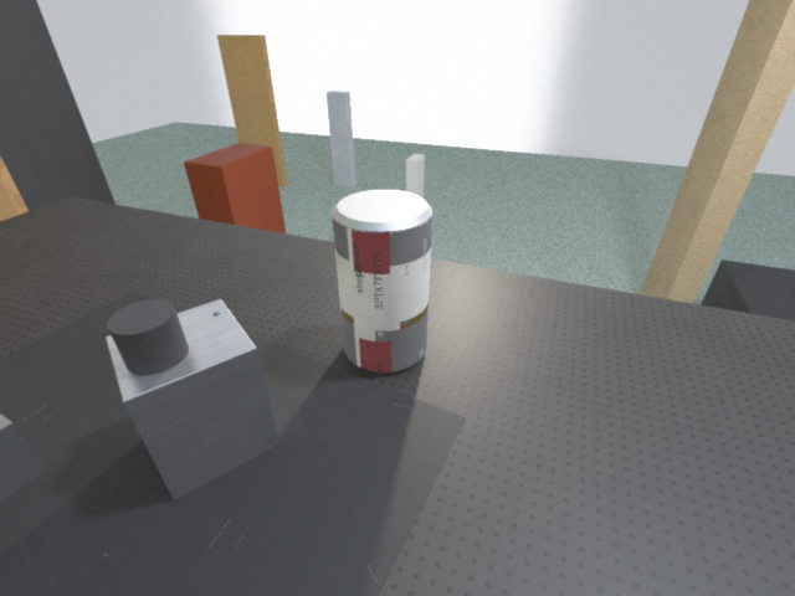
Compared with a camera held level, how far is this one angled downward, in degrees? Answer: Around 33°
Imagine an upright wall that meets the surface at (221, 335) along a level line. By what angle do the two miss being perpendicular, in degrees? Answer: Around 0°
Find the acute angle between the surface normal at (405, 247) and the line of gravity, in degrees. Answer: Around 90°
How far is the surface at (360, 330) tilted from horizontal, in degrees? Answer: Around 90°
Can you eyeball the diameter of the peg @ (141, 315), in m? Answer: Around 0.029 m
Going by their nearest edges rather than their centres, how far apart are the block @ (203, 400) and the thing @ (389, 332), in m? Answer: Around 0.074 m
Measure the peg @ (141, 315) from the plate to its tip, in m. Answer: Around 0.025 m
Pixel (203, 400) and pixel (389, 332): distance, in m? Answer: Around 0.124 m
